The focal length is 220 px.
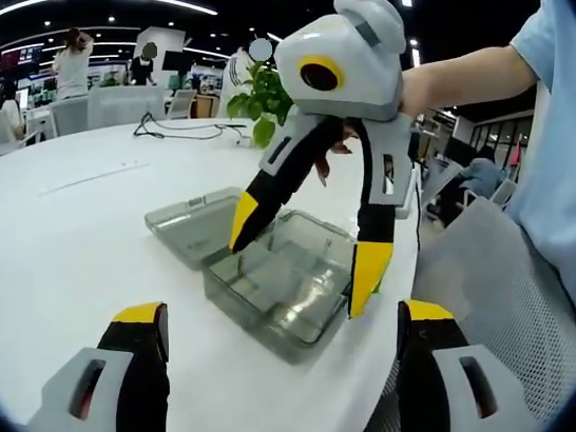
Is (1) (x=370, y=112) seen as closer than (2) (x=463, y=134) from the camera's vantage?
Yes

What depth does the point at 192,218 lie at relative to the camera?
0.262m

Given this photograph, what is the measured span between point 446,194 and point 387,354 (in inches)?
111.14

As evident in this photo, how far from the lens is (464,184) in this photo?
195.5 cm

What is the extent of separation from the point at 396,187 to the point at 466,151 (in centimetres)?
360.4

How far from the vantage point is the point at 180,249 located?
0.660ft

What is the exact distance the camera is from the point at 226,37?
3.838 metres

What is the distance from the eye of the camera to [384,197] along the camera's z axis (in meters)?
0.122

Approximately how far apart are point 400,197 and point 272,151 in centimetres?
10.1

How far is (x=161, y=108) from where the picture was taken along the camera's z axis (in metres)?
0.966

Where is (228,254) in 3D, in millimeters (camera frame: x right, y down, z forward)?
(-58, 38, 211)

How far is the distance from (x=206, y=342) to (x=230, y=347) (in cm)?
2.1

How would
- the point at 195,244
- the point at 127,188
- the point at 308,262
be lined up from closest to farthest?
the point at 195,244 → the point at 308,262 → the point at 127,188

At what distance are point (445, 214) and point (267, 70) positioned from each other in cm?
268.9

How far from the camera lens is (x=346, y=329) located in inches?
7.84

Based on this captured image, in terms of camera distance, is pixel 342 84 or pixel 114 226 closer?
pixel 342 84

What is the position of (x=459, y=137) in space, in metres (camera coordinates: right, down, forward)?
(4.343, -1.912, 4.104)

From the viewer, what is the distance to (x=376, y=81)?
3.90 inches

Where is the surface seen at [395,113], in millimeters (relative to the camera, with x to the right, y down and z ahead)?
(70, -65, 120)

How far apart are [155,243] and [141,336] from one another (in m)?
0.207

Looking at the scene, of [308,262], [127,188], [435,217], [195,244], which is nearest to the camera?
[195,244]

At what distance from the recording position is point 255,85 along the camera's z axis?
2.096 feet

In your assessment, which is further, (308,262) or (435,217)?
(435,217)
